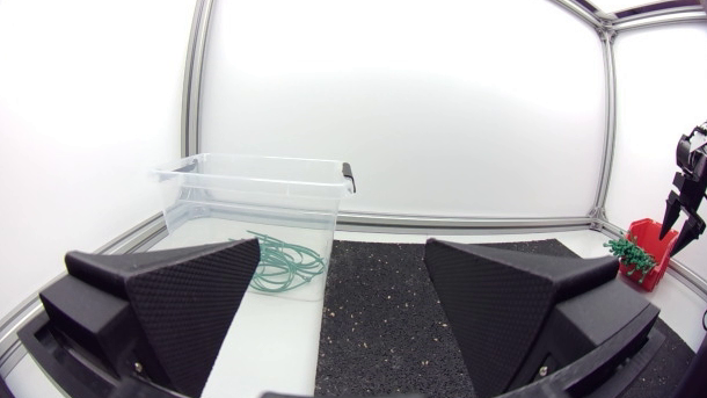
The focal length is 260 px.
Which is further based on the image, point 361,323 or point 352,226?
point 352,226

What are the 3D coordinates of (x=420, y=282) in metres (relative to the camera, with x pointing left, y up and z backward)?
(-0.106, -0.134, -0.396)

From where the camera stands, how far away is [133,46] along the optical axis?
0.953ft

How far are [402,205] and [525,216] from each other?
404 millimetres

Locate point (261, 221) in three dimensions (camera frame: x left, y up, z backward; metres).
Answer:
(0.109, -0.028, -0.300)

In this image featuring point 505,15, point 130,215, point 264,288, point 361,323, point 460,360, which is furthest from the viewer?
point 505,15

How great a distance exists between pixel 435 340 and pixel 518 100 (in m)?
0.645

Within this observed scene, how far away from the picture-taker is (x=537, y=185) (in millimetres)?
659

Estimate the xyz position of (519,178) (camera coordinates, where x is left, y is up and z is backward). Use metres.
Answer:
(-0.482, 0.049, -0.650)

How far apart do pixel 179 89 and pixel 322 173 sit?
415 mm

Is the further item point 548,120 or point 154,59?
point 548,120

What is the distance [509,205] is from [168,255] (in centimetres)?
79.7

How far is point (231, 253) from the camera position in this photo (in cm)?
7.0

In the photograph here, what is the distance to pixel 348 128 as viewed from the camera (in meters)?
0.596

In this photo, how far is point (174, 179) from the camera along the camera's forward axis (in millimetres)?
277

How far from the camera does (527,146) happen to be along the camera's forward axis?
0.624 m

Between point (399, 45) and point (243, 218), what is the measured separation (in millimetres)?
516

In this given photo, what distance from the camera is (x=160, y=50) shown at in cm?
37.2

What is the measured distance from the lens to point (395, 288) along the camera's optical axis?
14.94 inches

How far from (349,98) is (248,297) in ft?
1.533

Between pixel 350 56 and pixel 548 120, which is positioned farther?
pixel 548 120

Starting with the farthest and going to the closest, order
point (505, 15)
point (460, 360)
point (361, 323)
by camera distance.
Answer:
point (505, 15) > point (361, 323) > point (460, 360)

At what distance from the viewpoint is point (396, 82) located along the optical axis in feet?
1.864
